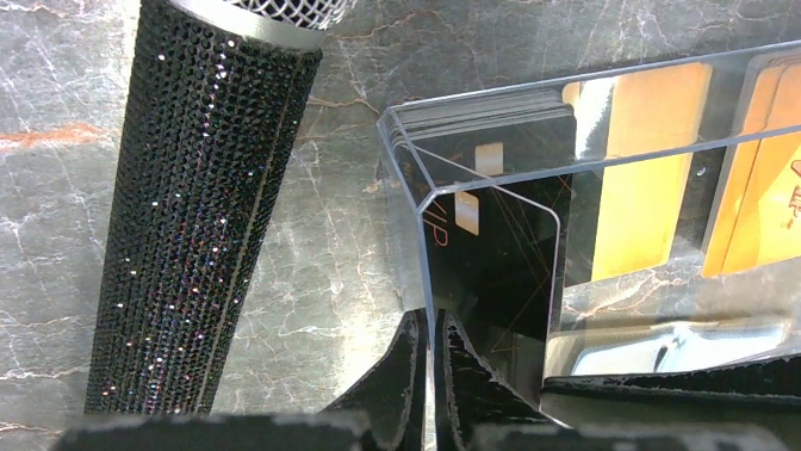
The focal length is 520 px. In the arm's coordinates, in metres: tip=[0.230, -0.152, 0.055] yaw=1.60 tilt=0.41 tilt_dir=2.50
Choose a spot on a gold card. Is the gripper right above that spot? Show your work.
Gold card: pixel (790, 171)
Spot straight below the gripper: (397, 237)
Gap right in the picture ≈ 0.150 m
Gap up in the picture ≈ 0.019 m
Picture right, in the arm's axes = (cos(yaw), sin(yaw)) = (cos(1.60), sin(1.60)) = (-0.029, 1.000)
Picture up, in the arm's axes = (-sin(yaw), cos(yaw)) = (-1.000, -0.029)
Move = gap right * picture right + gap up * picture up = 0.150 * (-0.029, 1.000) + 0.019 * (-1.000, -0.029) = (-0.023, 0.149) m
Target = tip + move = (0.230, -0.152) + (-0.023, 0.149) = (0.207, -0.003) m
Distance to move = sqrt((-0.023)^2 + 0.149^2) = 0.151 m
Lined up (within 0.02 m)? 0.151 >= 0.02, so no
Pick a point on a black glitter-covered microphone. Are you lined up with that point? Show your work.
Black glitter-covered microphone: pixel (233, 24)
Spot straight below the gripper: (397, 237)
Gap right in the picture ≈ -0.040 m
Gap up in the picture ≈ 0.081 m
Picture right, in the arm's axes = (cos(yaw), sin(yaw)) = (cos(1.60), sin(1.60)) = (-0.029, 1.000)
Picture up, in the arm's axes = (-sin(yaw), cos(yaw)) = (-1.000, -0.029)
Move = gap right * picture right + gap up * picture up = -0.040 * (-0.029, 1.000) + 0.081 * (-1.000, -0.029) = (-0.080, -0.042) m
Target = tip + move = (0.230, -0.152) + (-0.080, -0.042) = (0.150, -0.194) m
Distance to move = sqrt((-0.080)^2 + (-0.042)^2) = 0.090 m
Lined up (within 0.02 m)? 0.090 >= 0.02, so no
